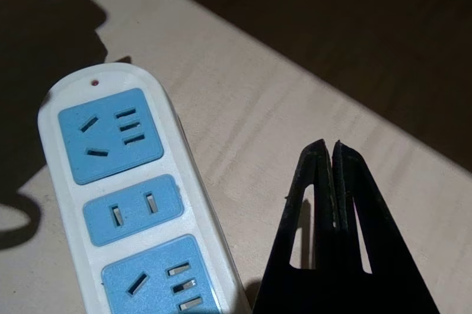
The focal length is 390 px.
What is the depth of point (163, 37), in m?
0.21
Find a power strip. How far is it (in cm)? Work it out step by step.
Location: (157, 275)
Endpoints: (68, 241), (210, 204)
Apparent size = √((210 − 68)² + (241 − 204)²) = 147 px
Real size ≈ 5.1 cm
Distance = focal length × real size / apparent size = 390 × 5.1 / 147 = 13.5 cm
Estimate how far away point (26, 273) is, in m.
0.16
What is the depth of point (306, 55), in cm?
21.2
